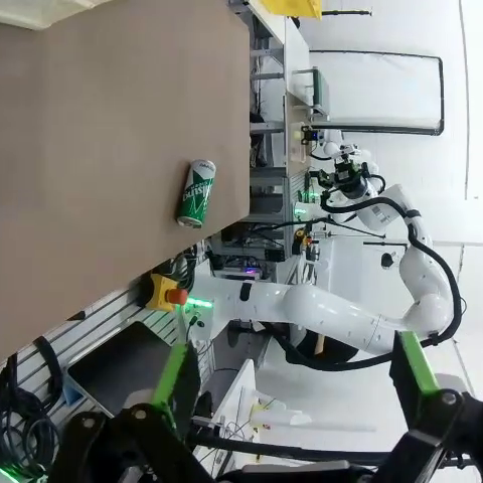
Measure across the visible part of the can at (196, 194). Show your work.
Actual size ≈ 13.5 cm
Edge pixels: (189, 227), (204, 160)
Apparent size = √((204 − 189)² + (227 − 160)²) = 69 px
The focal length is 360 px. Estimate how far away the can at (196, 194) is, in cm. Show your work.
Distance = focal length × actual size / apparent size = 360 × 13.5 / 69 = 70.4 cm
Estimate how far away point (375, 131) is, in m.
4.262
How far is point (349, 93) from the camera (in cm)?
424.5
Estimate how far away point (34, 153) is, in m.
0.329
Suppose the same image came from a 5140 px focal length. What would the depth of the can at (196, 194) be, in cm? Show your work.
Distance = focal length × actual size / apparent size = 5140 × 13.5 / 69 = 1005.7 cm
